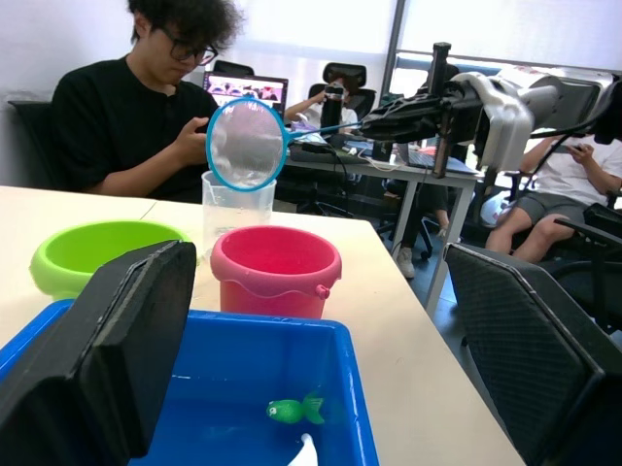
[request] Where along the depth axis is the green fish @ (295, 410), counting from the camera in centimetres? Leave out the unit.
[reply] 25.0
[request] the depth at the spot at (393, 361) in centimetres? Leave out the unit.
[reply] 36.6
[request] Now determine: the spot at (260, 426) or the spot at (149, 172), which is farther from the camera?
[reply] spot at (149, 172)
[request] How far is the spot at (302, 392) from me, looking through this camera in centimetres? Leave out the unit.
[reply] 27.2
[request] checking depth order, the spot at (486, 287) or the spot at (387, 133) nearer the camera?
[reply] spot at (486, 287)
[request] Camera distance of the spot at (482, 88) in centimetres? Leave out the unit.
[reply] 33.3
